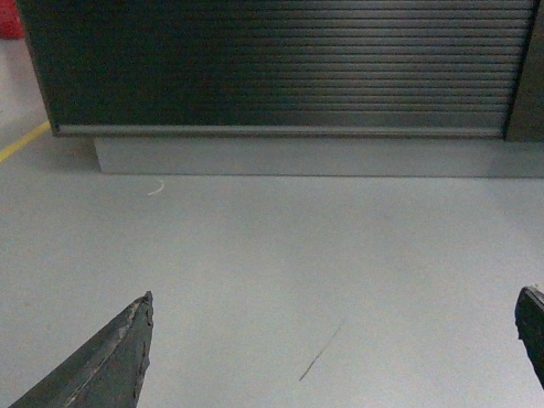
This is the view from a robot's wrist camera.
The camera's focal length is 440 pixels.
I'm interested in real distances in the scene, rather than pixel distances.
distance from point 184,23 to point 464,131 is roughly 0.81 m
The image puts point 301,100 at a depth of 1.23 m.
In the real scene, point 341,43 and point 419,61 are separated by 0.21 m, point to point.
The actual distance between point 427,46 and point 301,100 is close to 0.36 m.
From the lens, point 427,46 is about 1.13 m away.
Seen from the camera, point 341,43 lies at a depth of 1.15 m.
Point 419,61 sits 1.15 m from the camera.
